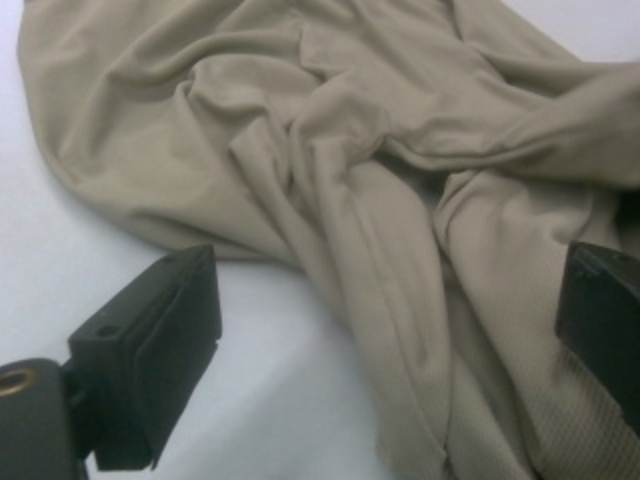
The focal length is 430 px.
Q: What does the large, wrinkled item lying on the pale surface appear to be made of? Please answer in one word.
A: Fabric
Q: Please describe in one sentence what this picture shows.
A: A crumpled tan cloth lies on a pale, whitish surface, with the dark fingers of a gripper visible at the lower left and right edges.
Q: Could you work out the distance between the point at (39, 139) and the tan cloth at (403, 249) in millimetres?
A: 155 mm
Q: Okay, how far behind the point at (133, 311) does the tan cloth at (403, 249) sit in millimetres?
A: 77 mm
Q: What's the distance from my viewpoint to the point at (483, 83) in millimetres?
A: 213 mm
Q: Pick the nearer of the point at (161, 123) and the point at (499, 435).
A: the point at (499, 435)
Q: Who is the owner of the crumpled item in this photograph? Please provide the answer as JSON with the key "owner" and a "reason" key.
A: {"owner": null, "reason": "Ownership cannot be determined from the photograph."}
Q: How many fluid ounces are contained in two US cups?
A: Two US cups contain 16 US fluid ounces.
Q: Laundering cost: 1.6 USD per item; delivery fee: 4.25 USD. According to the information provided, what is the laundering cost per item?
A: The laundering cost is 1.6 USD per item.
